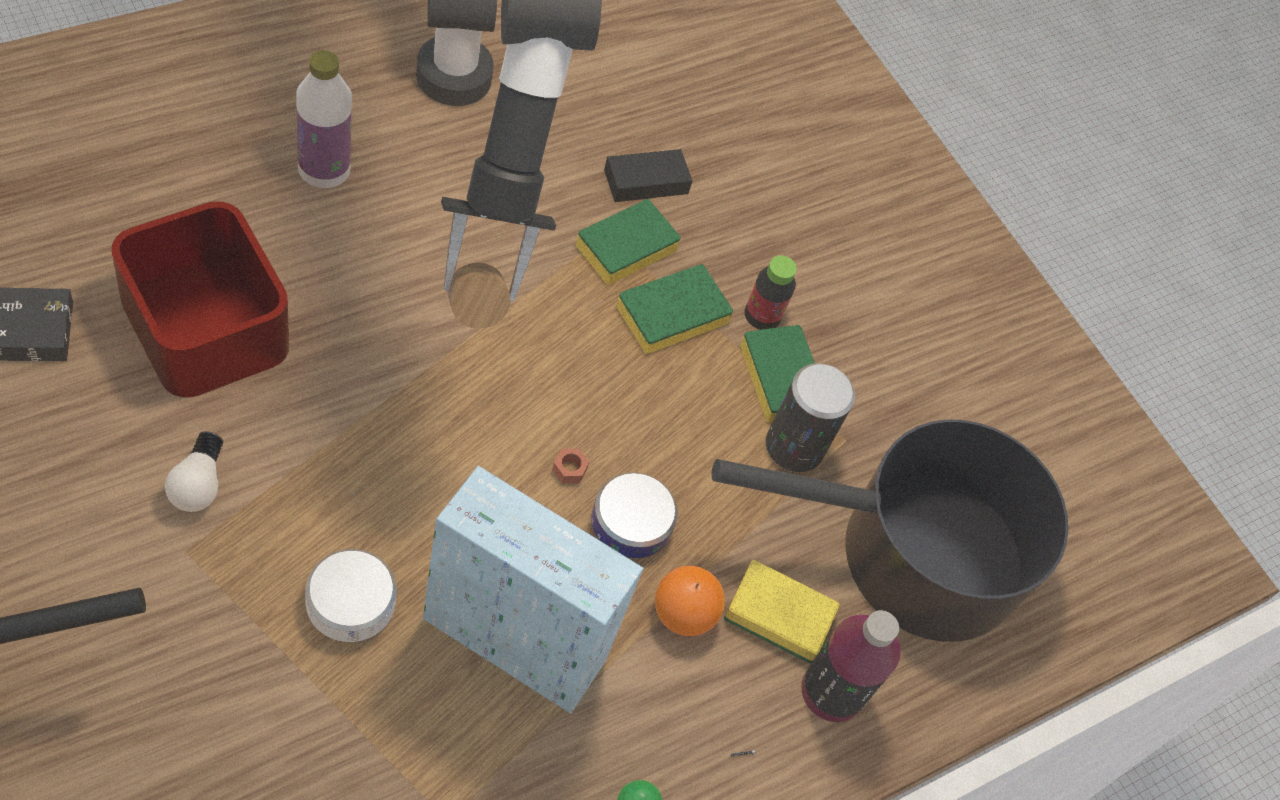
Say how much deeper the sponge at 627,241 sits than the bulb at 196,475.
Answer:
0.26 m
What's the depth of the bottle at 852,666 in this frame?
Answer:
1.42 m
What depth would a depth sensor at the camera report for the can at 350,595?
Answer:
1.46 m
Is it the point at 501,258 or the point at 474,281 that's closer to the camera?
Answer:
the point at 474,281
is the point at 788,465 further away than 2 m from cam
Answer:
no
